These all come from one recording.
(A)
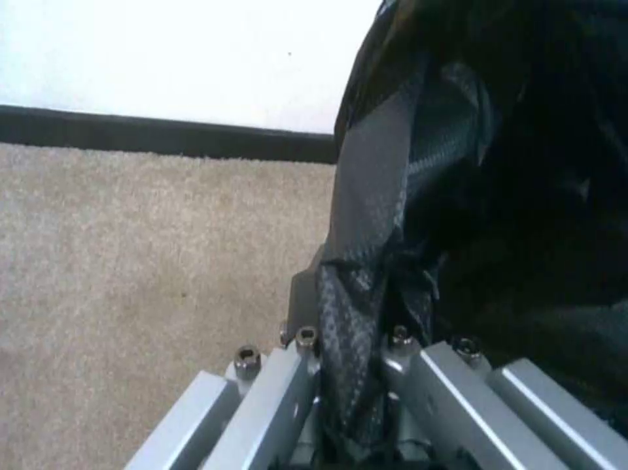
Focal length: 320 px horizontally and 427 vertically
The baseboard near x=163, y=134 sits 0.537 m from the camera.
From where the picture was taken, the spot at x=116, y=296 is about 0.446 m away.
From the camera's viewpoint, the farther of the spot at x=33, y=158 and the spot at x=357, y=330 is the spot at x=33, y=158.
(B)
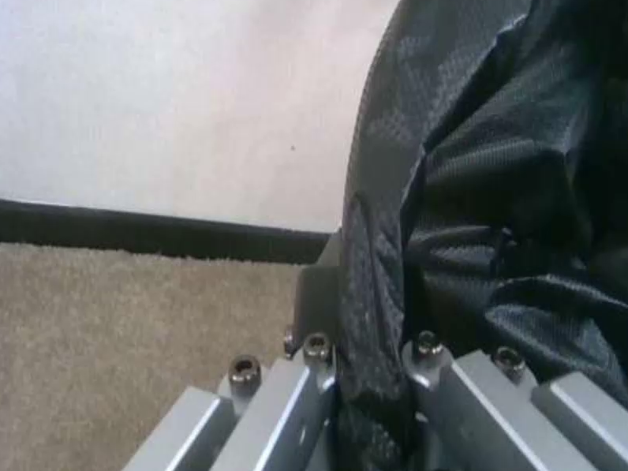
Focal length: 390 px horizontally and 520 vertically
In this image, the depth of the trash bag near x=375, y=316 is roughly 0.099 m.
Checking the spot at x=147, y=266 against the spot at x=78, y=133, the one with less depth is the spot at x=78, y=133.
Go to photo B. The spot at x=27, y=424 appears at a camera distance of 0.423 m.
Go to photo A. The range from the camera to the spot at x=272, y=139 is 0.584 m.
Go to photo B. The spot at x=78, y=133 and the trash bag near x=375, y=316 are 0.471 m apart.
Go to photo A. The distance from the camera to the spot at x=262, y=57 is 0.475 m.
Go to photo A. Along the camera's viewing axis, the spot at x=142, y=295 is 0.456 m out.
